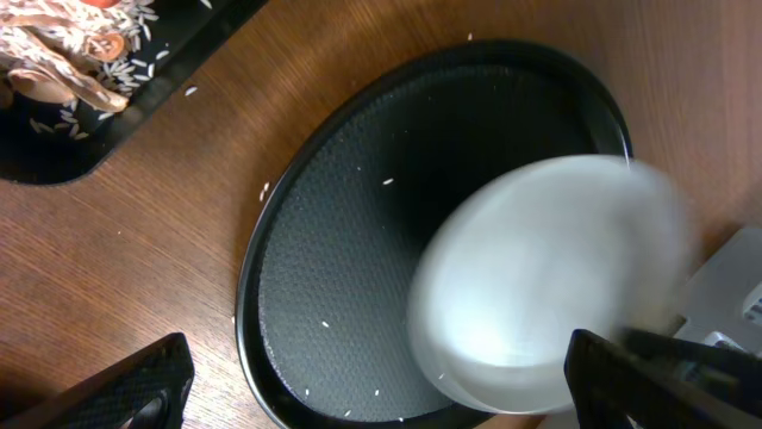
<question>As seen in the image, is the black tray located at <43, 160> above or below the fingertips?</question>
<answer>above</answer>
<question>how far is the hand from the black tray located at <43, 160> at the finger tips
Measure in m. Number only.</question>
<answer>0.17</answer>
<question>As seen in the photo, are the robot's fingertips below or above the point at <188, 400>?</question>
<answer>above</answer>
